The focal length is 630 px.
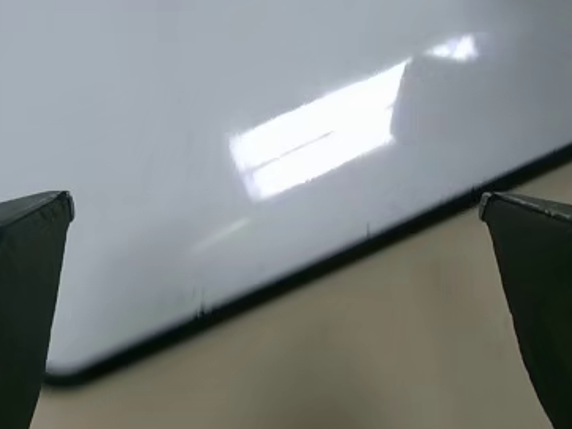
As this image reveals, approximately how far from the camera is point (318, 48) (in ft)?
0.520

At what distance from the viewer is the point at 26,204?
0.293 feet

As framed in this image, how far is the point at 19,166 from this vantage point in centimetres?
13.7

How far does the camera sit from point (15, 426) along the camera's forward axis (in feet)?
0.249

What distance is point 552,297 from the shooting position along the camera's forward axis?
8.8cm

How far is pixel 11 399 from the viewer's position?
74 millimetres

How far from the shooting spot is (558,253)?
0.283 feet
